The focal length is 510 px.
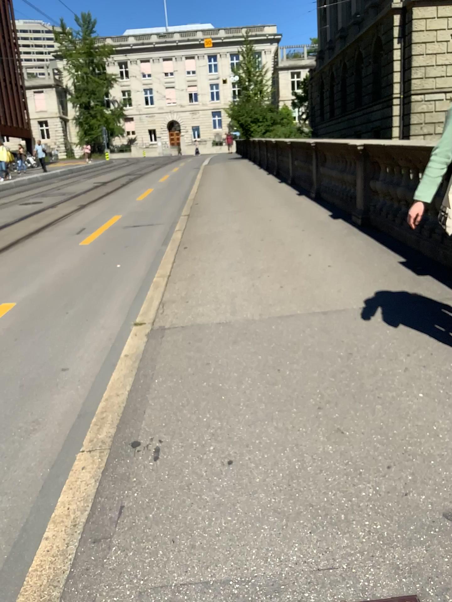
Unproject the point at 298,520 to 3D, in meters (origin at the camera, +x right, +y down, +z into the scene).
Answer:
(0.26, 0.79, 1.80)

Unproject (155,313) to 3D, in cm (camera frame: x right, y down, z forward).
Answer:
(-58, 11, 408)

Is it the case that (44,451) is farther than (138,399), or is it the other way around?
(138,399)

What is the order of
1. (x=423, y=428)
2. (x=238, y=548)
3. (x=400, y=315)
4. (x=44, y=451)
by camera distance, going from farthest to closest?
(x=400, y=315), (x=44, y=451), (x=423, y=428), (x=238, y=548)

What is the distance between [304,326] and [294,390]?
946mm

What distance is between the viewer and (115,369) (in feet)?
10.5

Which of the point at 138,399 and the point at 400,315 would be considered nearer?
the point at 138,399

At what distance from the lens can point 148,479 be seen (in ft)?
6.93

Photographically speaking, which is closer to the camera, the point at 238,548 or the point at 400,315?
the point at 238,548

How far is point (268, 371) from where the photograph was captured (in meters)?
2.94

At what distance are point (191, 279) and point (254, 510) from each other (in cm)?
305

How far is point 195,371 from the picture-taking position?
303 centimetres

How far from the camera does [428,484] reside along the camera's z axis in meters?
1.91

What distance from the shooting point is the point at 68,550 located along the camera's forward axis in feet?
5.83

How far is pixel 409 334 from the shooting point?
10.8 ft

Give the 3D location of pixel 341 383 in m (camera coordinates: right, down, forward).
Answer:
(0.61, 0.45, 2.72)

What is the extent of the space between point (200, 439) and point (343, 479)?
0.69 meters

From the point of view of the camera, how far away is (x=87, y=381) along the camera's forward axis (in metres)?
3.21

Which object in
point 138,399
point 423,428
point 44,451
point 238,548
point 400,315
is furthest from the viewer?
point 400,315

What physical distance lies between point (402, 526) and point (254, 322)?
2.15 meters

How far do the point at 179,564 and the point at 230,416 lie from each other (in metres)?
0.92

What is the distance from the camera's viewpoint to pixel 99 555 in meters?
1.75

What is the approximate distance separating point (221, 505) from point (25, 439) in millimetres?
1260
